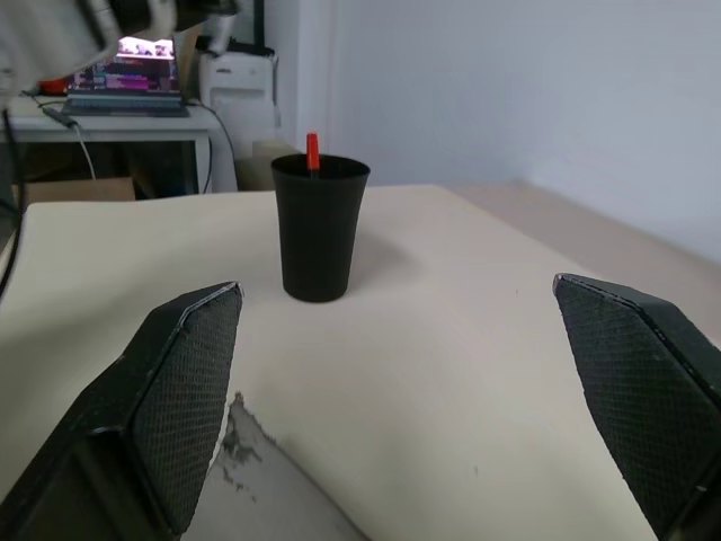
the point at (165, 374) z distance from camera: 64 mm
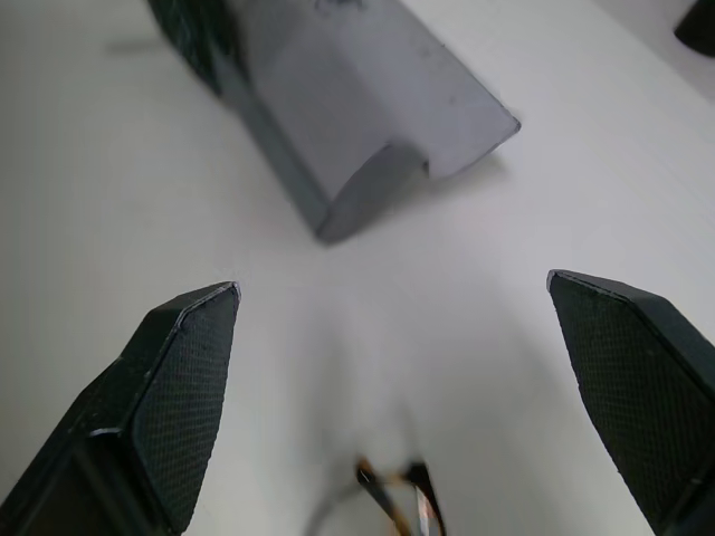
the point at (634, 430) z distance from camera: 71 mm
